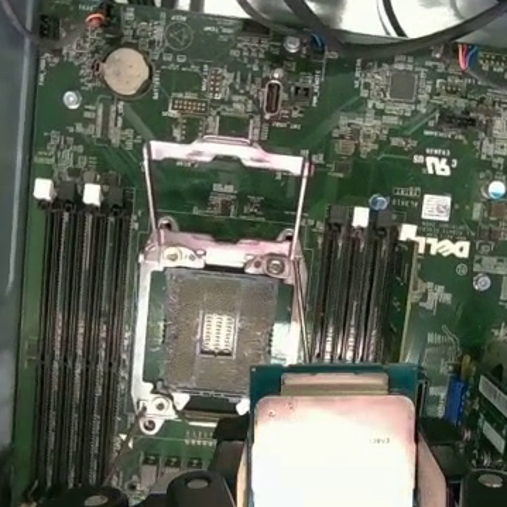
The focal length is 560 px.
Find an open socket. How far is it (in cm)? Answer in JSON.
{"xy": [216, 331], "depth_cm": 25.8}
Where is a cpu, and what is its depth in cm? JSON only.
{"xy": [332, 465], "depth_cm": 14.0}
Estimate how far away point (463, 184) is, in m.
0.262
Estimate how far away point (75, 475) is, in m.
0.263
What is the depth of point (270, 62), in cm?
25.3
